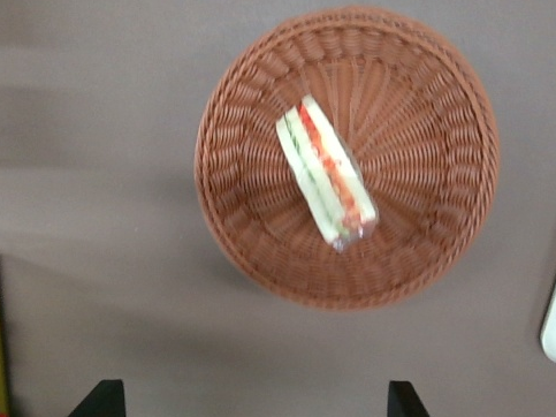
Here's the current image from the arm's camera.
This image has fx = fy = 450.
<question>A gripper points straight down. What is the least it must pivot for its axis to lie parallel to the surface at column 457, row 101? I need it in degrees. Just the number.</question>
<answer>27</answer>
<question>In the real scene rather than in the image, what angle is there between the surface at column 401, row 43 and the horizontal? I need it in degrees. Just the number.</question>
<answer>68</answer>
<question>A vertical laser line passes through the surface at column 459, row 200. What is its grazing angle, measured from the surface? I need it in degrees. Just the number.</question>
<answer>26</answer>
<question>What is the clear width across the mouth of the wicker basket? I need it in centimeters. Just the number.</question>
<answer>27.4</answer>
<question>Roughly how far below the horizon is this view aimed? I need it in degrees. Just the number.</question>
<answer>76</answer>
